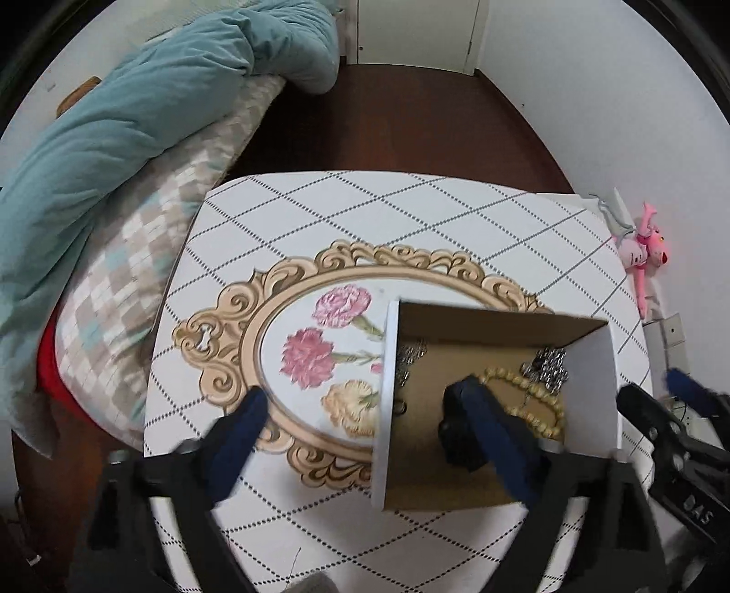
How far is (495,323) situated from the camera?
0.179m

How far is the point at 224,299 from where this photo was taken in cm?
23.6

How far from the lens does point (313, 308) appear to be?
0.773 ft

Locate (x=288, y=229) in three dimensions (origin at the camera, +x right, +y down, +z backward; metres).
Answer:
(-0.080, -0.081, -0.267)

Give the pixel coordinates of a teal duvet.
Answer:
(114, 136)

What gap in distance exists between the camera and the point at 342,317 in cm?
23.3

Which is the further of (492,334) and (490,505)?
(492,334)

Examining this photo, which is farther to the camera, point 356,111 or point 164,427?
point 356,111

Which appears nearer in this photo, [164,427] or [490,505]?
[490,505]

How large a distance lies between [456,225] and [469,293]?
8.0 cm

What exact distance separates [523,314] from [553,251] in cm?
17.1

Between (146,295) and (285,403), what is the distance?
8.05 inches

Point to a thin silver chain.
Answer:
(408, 360)

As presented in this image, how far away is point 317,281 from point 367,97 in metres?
1.454

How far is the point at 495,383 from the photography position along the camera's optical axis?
21.1 cm

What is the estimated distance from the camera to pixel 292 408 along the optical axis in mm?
203

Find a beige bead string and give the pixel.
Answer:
(534, 402)

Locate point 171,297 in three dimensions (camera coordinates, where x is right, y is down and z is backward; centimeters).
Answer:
(-20.1, -1.3, -23.6)

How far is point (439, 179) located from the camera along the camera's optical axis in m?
0.301

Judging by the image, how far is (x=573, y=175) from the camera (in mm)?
822

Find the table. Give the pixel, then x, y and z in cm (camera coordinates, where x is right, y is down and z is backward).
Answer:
(365, 214), at (-0.3, -9.8, -27.6)
